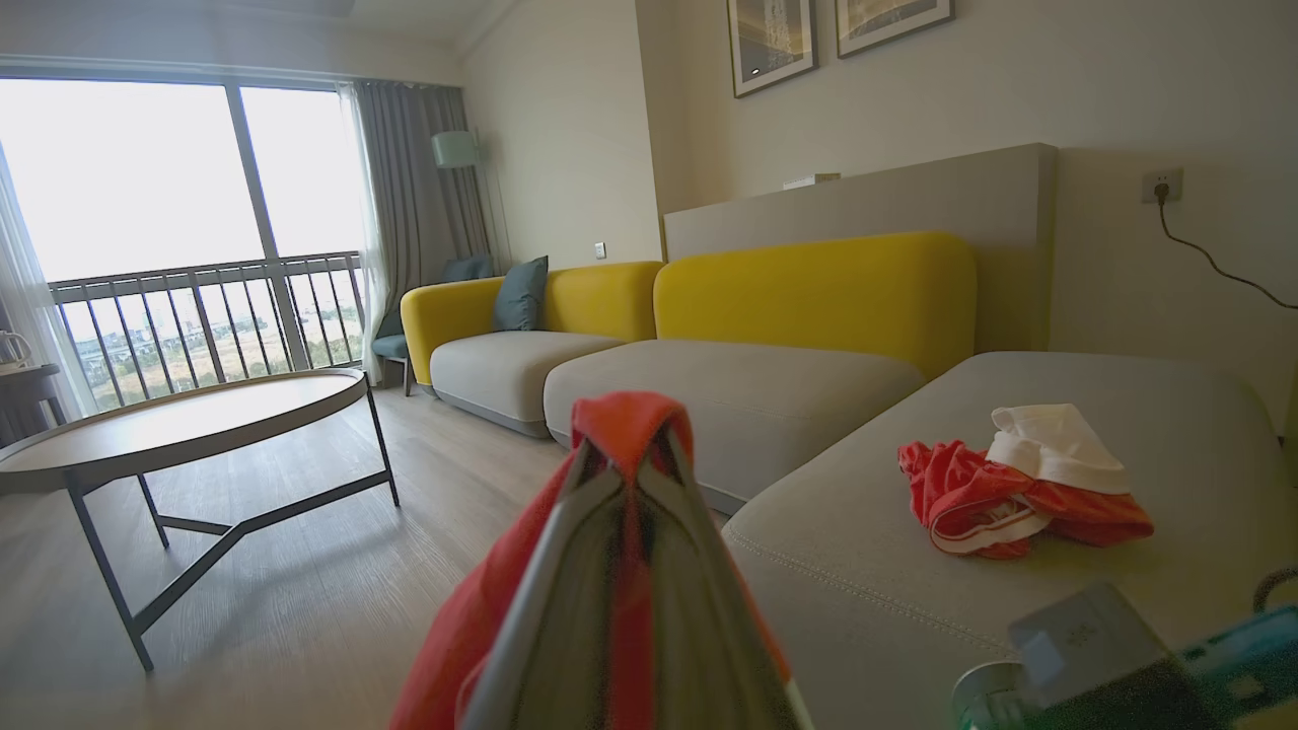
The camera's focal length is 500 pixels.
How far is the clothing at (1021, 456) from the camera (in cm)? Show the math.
Actual size ≈ 12.6 cm
Opposite edges: (1015, 407), (1031, 534)
Size in the image = √((1031 - 1015)² + (534 - 407)²) = 128 px
Distance = focal length · actual size / size in the image = 500 · 12.6 / 128 = 49.2 cm
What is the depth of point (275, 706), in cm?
84.8
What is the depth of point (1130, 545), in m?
0.453
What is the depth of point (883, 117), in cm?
175.2
